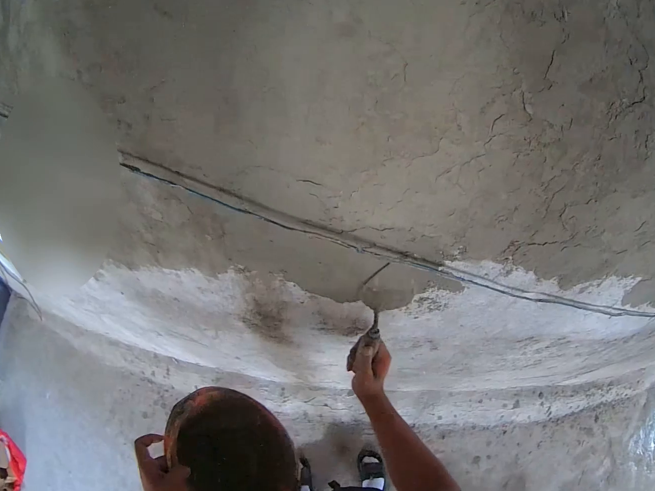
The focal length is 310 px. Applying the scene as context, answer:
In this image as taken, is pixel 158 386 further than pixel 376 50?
Yes

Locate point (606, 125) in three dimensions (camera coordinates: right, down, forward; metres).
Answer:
(0.269, -0.120, 0.190)

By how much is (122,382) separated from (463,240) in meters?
1.717

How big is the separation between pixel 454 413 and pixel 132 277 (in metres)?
1.424

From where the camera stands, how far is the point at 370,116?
257mm

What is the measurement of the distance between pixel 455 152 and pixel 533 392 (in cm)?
153.5

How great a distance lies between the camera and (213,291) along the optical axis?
596 mm

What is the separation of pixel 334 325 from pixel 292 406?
2.864ft

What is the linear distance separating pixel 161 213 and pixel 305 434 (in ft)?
4.183

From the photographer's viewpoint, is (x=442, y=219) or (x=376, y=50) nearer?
(x=376, y=50)

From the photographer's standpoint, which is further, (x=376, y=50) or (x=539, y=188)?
(x=539, y=188)

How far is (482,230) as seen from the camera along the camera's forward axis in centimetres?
35.2

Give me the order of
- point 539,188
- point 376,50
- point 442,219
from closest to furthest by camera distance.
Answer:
point 376,50 → point 539,188 → point 442,219

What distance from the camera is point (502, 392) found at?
4.000 feet

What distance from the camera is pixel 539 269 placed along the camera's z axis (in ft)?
1.288

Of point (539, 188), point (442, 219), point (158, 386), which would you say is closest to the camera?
point (539, 188)

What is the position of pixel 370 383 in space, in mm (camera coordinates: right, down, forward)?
(75, 250, 514)

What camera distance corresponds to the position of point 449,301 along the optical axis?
503mm

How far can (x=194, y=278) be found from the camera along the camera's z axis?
0.565 meters

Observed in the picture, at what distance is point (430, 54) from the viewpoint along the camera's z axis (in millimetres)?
200

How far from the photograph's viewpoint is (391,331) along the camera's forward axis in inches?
25.24

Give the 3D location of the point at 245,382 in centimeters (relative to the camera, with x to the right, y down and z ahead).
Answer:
(-39.3, 63.7, 130.8)

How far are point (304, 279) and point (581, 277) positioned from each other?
0.479m
